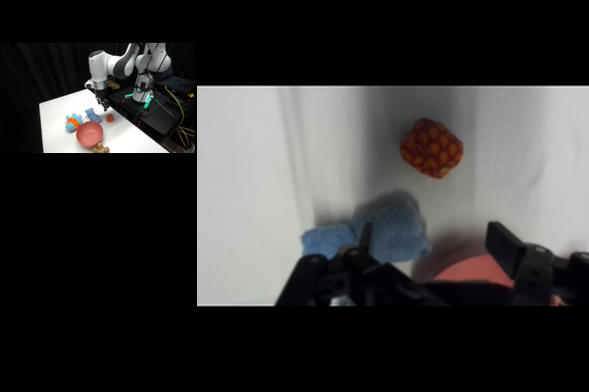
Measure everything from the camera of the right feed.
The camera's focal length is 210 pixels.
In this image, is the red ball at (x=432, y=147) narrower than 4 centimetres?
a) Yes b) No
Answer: b
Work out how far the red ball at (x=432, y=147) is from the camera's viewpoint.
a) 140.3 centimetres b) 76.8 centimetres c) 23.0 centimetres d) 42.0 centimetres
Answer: c
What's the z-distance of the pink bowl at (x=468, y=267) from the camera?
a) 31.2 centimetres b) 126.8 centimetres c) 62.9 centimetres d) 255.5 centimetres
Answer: a
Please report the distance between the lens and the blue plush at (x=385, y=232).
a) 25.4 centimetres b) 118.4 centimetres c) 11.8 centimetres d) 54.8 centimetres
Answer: a
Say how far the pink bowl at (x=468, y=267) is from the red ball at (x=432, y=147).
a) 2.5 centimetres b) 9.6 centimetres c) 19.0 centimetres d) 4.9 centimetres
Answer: c
